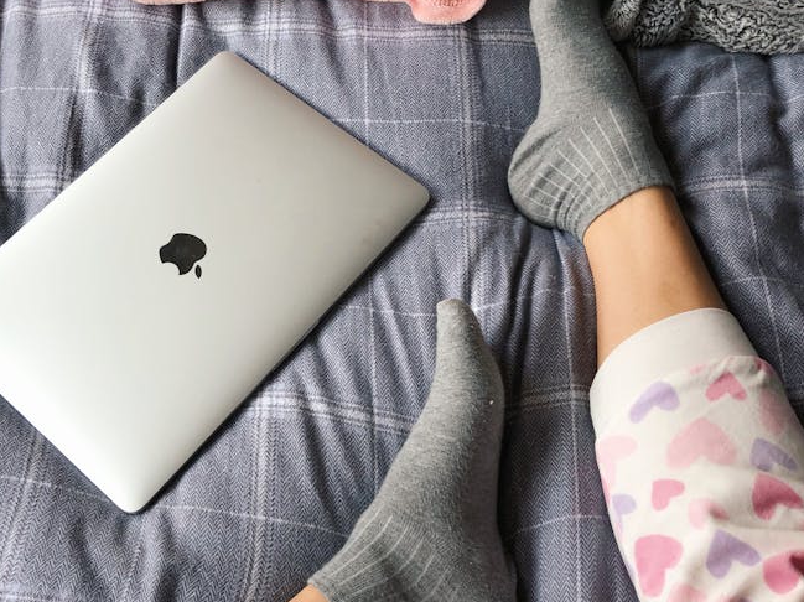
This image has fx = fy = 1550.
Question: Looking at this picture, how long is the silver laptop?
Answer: 290 millimeters

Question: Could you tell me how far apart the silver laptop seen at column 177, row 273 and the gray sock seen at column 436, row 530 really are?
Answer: 244 millimeters

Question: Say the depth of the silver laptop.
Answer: 1048 millimeters

